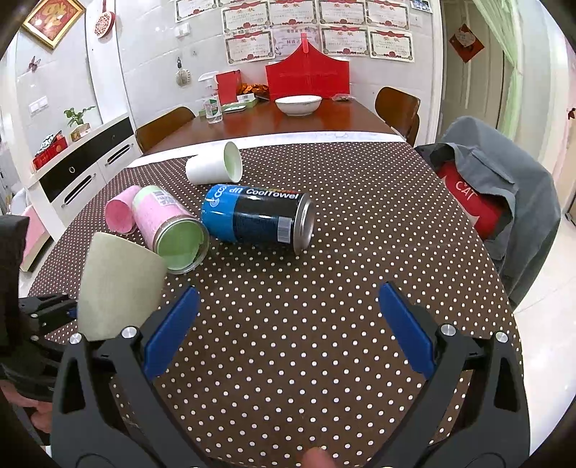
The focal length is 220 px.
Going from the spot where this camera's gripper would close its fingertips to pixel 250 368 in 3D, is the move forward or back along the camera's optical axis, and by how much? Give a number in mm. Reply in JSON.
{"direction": "forward", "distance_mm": 24}

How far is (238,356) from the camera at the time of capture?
6.36 inches

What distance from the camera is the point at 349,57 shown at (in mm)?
984

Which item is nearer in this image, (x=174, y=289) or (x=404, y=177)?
(x=174, y=289)

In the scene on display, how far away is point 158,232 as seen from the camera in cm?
19.9

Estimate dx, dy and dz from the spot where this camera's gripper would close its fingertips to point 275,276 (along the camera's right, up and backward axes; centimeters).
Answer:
(-1.5, -1.9, -9.7)

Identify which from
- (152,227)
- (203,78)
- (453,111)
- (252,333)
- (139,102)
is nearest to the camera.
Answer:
(252,333)

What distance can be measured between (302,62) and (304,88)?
0.140 m

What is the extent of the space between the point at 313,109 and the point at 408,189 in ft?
1.743

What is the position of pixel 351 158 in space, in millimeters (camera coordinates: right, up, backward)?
(125, 127, -417)

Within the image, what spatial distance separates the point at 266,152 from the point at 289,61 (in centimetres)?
75.5

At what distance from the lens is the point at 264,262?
241 mm

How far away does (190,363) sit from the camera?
155 millimetres

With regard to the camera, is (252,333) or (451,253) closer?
(252,333)

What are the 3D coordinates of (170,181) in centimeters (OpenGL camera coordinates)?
(-25.6, 8.9, -42.7)

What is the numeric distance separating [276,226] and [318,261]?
63 millimetres

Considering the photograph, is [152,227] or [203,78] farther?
[203,78]

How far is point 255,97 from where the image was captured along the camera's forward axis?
1055 mm

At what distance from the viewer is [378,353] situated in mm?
151

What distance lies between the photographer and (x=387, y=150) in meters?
0.437

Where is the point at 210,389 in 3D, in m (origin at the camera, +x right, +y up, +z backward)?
(-0.065, -0.138, -0.137)

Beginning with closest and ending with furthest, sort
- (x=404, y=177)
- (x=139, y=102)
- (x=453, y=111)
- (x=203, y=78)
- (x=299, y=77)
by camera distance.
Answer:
(x=404, y=177)
(x=203, y=78)
(x=299, y=77)
(x=139, y=102)
(x=453, y=111)

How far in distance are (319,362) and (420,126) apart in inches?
61.33

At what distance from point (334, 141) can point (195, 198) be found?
334mm

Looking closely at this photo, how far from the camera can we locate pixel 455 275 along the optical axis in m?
0.192

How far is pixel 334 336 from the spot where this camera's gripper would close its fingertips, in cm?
8.3

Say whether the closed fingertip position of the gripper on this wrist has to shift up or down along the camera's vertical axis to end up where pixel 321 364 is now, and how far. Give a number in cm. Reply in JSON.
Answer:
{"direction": "down", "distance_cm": 7.8}
